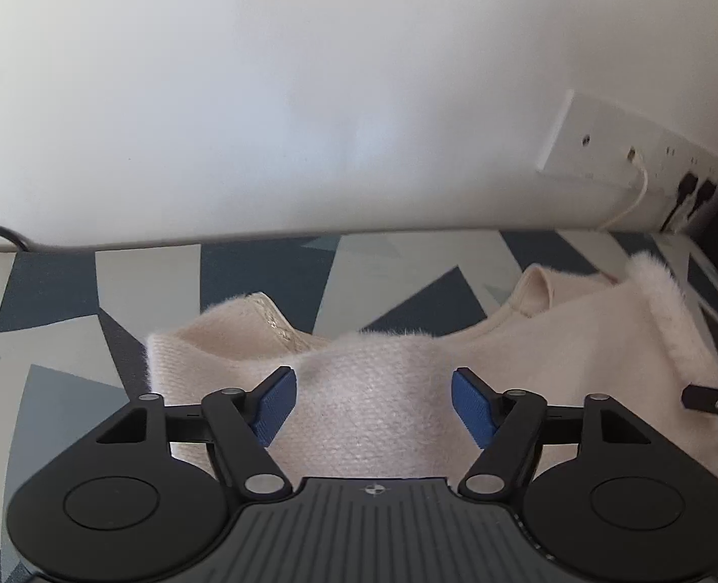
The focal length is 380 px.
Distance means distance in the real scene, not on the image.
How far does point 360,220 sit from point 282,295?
9.7cm

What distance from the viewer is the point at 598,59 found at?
232 mm

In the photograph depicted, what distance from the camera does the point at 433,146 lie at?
276 mm

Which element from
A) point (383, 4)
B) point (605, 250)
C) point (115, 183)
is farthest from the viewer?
point (605, 250)

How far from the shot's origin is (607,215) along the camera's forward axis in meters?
0.388

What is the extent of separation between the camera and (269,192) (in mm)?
272

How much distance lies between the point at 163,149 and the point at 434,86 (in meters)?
0.193

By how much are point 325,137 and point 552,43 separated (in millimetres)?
194

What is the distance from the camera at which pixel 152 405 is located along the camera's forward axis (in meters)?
0.087

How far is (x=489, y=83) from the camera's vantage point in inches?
9.52

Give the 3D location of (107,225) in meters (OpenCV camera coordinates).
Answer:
(-0.198, -0.051, 0.248)

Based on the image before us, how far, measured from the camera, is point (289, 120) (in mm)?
234

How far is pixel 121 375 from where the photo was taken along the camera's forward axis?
198 mm

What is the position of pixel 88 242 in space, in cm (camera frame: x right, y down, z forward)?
(-22.3, -3.9, 25.3)

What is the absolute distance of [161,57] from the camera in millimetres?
174

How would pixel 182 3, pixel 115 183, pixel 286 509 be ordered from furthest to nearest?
pixel 115 183 > pixel 182 3 > pixel 286 509

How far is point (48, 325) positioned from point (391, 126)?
291mm

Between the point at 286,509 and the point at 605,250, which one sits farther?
the point at 605,250

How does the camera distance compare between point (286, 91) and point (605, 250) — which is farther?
point (605, 250)

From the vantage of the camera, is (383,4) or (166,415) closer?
(166,415)

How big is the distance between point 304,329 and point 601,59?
1.087ft

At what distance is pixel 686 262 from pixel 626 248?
0.575 feet

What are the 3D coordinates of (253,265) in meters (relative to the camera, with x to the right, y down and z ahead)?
(-0.078, -0.019, 0.274)
